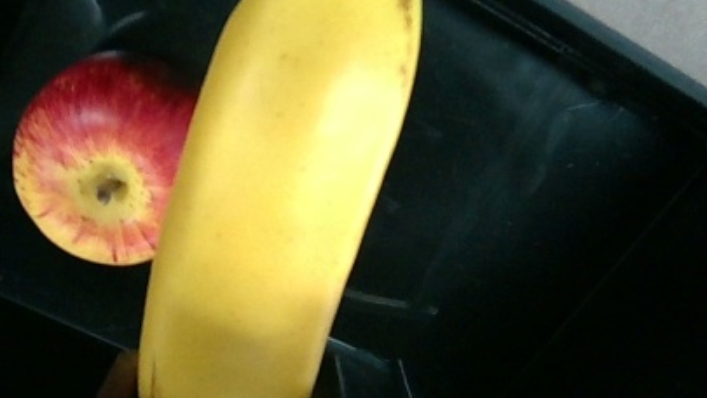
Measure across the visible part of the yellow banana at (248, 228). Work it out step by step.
Actual span ≈ 3.8 cm
Edges: (166, 208), (357, 255)
Span in the image = √((357 - 166)² + (255 - 208)²) = 197 px
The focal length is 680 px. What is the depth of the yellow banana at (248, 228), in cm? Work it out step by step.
Distance from the camera = focal length · actual span / span in the image = 680 · 3.8 / 197 = 13.1 cm
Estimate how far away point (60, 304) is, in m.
0.32
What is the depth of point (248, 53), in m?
0.12
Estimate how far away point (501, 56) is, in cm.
26.7
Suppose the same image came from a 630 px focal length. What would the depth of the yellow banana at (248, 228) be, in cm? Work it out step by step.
Distance from the camera = focal length · actual span / span in the image = 630 · 3.8 / 197 = 12.2 cm
